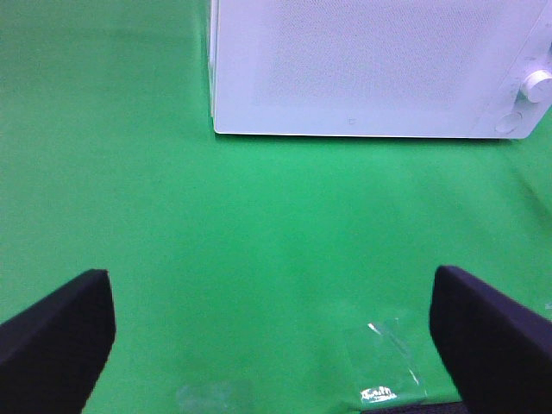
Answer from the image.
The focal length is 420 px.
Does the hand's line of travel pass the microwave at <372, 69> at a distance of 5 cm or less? no
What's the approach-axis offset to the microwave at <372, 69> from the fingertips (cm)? 36.2 cm
